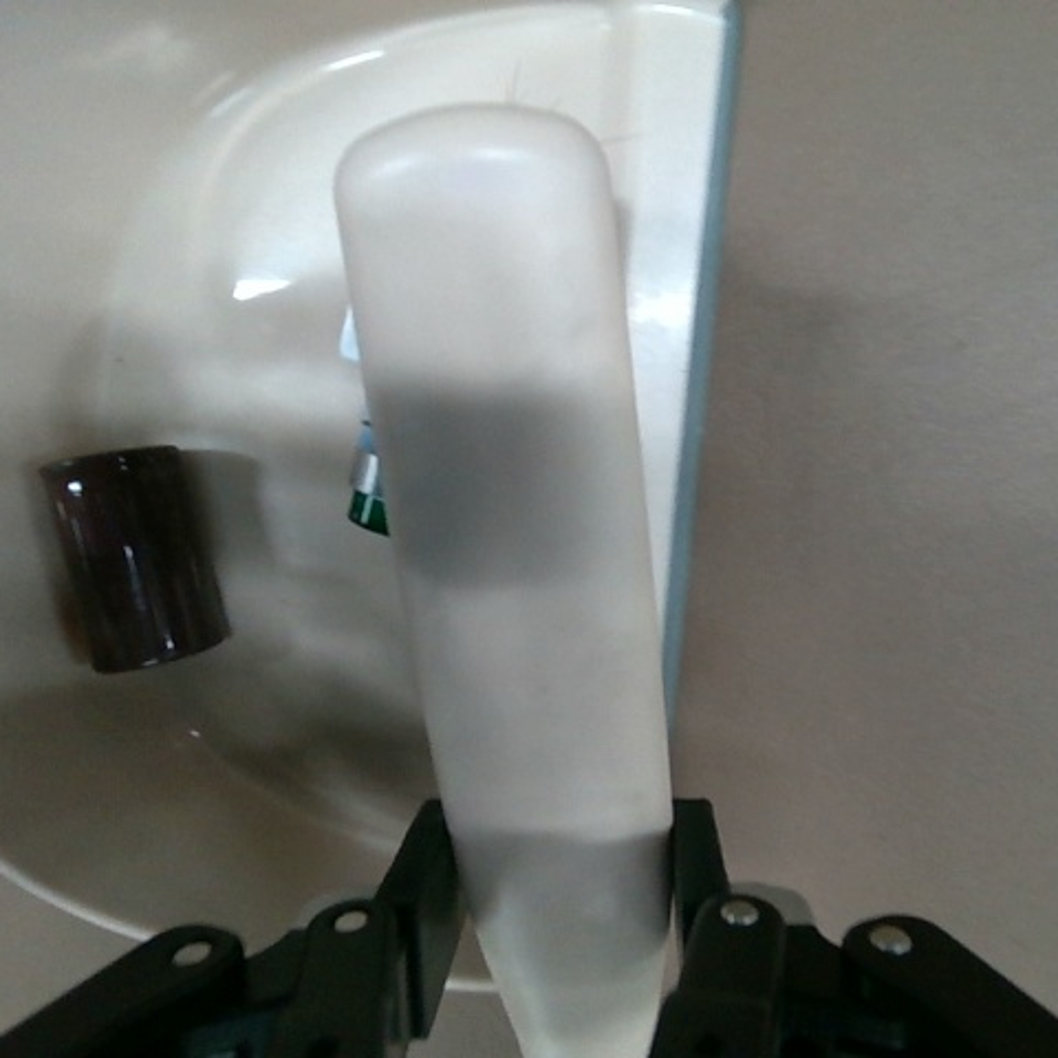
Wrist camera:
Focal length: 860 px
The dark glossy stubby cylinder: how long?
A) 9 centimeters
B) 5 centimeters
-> B
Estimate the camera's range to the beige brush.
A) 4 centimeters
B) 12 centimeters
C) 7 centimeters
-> B
